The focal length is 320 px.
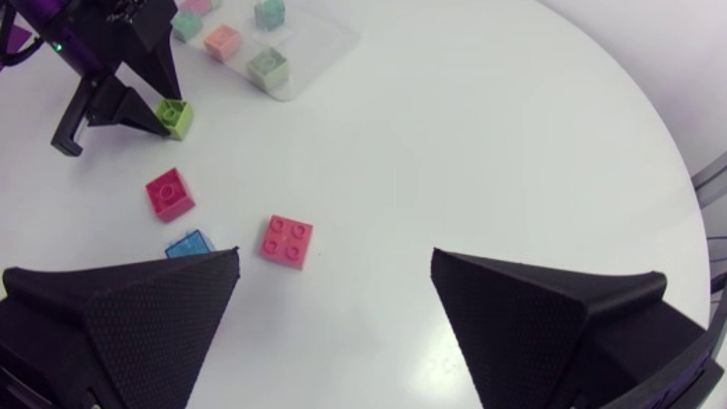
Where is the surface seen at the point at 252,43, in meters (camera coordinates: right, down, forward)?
(-0.093, -0.135, 0.231)

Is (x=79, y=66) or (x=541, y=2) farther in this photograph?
(x=541, y=2)

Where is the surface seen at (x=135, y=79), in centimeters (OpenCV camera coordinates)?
(-26.3, -14.0, 27.5)

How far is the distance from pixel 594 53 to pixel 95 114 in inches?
28.17

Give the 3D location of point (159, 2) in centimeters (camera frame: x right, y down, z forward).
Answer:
(-12.1, -11.9, 13.0)

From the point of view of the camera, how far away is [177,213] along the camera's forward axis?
0.224m

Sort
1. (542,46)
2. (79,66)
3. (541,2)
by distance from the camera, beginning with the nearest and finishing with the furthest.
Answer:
1. (79,66)
2. (542,46)
3. (541,2)

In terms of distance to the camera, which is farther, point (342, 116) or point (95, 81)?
point (342, 116)

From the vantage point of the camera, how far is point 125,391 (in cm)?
3.8

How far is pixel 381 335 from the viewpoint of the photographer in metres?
0.223

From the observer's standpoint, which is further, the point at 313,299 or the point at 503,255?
the point at 503,255

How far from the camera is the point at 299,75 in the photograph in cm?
30.1

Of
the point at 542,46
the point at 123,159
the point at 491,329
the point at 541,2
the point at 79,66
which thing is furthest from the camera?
the point at 541,2

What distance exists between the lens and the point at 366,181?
0.267 m

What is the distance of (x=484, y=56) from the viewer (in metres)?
0.355

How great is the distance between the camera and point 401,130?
29.1cm

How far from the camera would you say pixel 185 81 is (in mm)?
282

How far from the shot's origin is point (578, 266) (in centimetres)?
26.5

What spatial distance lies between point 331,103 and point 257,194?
11.4 centimetres

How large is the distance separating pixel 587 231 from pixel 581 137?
131mm

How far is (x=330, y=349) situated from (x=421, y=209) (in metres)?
0.135

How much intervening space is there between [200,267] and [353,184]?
0.649 ft

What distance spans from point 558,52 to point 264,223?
0.495 m
